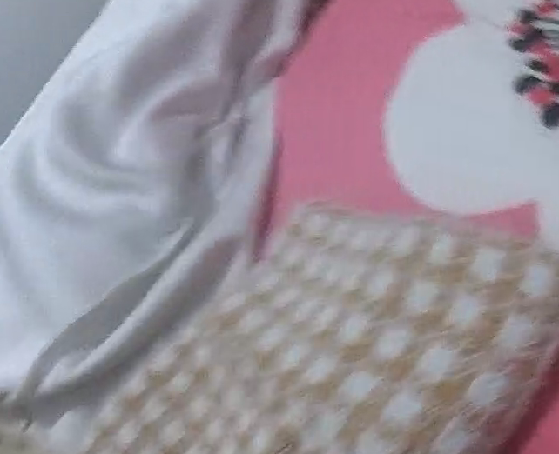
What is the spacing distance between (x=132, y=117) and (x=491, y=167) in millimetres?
165

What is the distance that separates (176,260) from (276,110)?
0.093m

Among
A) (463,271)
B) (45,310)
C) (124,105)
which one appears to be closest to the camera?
(463,271)

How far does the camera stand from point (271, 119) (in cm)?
26.1

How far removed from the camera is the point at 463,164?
163 mm

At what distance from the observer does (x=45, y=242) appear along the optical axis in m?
0.216

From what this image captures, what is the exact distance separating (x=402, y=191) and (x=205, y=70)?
0.139 metres

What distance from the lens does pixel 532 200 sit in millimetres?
139

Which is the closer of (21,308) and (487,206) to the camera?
(487,206)

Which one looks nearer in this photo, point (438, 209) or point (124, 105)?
point (438, 209)

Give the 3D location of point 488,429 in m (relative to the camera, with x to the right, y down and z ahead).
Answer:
(0.044, 0.042, 0.100)

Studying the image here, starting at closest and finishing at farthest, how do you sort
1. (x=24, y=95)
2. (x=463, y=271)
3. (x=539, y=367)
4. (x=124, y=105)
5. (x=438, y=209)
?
1. (x=539, y=367)
2. (x=463, y=271)
3. (x=438, y=209)
4. (x=124, y=105)
5. (x=24, y=95)

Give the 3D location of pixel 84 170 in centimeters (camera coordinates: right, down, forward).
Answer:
(-8.8, -2.9, 23.2)

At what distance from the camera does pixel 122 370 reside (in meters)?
0.201

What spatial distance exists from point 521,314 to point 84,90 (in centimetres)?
22.9

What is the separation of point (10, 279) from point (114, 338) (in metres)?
0.058

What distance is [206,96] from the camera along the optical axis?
0.859 feet

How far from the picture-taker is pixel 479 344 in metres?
0.110

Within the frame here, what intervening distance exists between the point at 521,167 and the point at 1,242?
215 millimetres

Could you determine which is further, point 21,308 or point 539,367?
point 21,308

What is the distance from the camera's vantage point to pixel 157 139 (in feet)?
0.800

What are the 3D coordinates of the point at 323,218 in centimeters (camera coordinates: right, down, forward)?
(1.5, -0.3, 18.3)

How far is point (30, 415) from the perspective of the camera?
0.641ft
